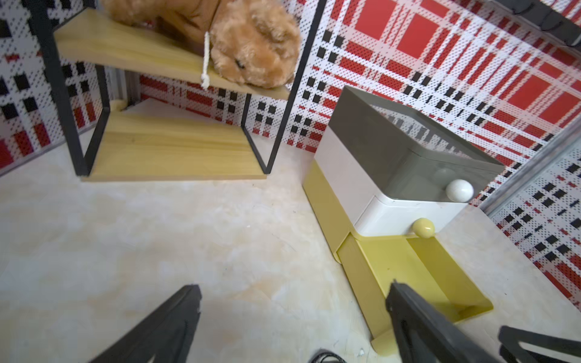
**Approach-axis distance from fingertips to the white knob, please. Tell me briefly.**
Looks like 16.8 centimetres.

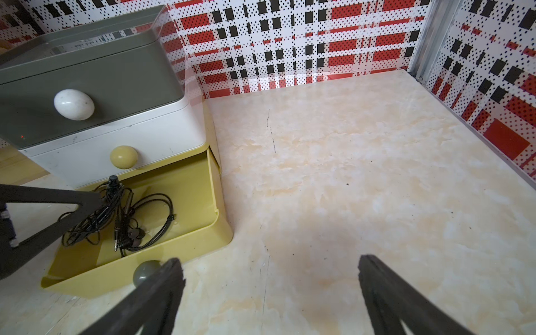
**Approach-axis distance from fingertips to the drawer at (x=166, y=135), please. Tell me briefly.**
Looks like 18.3 centimetres.

